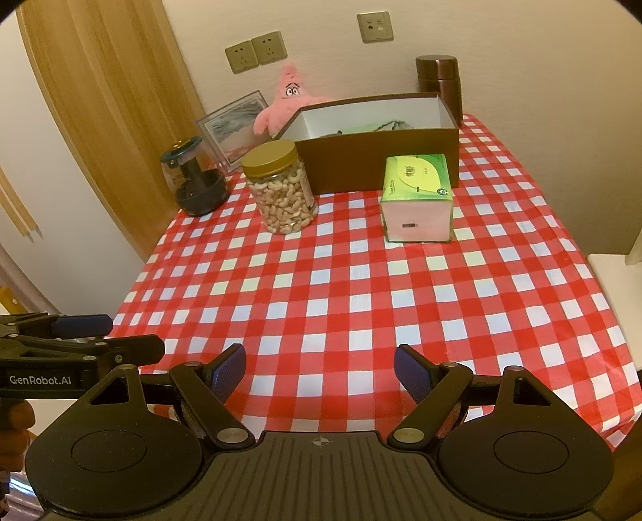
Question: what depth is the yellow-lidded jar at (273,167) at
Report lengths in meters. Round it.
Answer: 0.43m

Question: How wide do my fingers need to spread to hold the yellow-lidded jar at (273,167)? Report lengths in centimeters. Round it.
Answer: 9cm

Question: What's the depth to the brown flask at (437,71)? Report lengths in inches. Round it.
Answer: 22in

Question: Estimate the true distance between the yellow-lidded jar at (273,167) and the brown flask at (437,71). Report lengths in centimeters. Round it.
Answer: 50cm

